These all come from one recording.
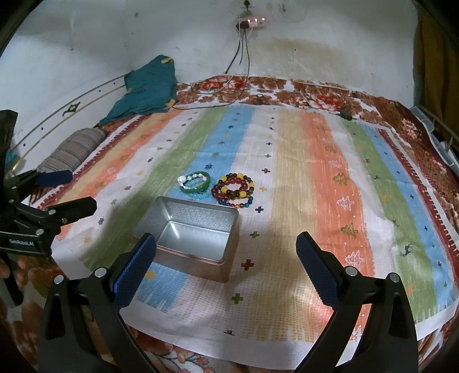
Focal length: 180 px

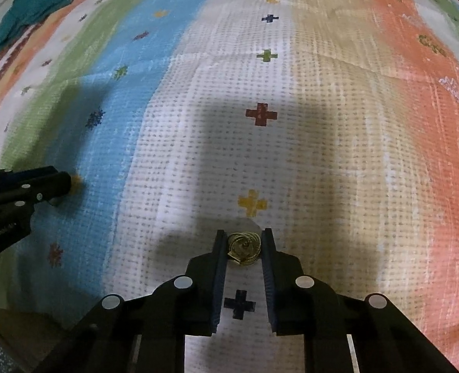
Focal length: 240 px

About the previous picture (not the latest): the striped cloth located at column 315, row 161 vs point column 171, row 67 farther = point column 171, row 67
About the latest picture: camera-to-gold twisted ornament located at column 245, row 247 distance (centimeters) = 12.1
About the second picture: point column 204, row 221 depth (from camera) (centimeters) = 13.1
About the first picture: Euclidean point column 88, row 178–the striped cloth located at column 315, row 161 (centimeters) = 70.3
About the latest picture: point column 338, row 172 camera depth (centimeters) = 12.7
